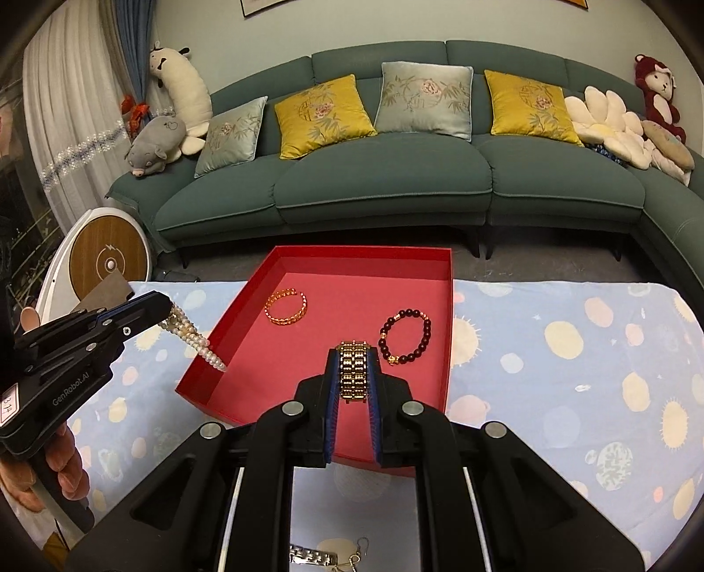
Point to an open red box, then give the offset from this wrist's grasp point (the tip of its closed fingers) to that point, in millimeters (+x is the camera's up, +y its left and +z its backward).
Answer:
(450,308), offset (15, -92, -115)

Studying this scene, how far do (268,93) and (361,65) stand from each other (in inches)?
20.93

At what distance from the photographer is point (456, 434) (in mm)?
70

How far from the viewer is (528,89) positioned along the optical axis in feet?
2.469

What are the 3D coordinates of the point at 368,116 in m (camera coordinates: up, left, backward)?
(0.753, -0.074, -1.042)

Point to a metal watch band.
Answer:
(353, 374)

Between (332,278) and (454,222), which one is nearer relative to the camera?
(332,278)

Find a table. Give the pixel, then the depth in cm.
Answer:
(572, 352), 21.1 cm

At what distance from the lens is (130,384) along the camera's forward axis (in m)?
0.278

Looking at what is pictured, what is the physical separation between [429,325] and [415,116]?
3.272 feet

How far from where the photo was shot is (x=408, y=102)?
0.920 m

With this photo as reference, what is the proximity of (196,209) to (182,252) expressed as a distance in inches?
18.66

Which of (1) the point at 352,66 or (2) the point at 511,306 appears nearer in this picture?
(2) the point at 511,306

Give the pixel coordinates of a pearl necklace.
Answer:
(194, 337)

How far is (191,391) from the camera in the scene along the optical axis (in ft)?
0.746

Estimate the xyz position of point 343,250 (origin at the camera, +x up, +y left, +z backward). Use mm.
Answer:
(44, 11, -344)

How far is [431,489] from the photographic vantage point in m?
0.046

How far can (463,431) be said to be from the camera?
7.0cm

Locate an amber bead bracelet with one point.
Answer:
(286, 307)

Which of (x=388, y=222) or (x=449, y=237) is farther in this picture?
(x=449, y=237)

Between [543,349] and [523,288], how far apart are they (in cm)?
9.3

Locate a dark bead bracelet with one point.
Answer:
(406, 337)

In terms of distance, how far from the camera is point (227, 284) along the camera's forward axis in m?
0.411
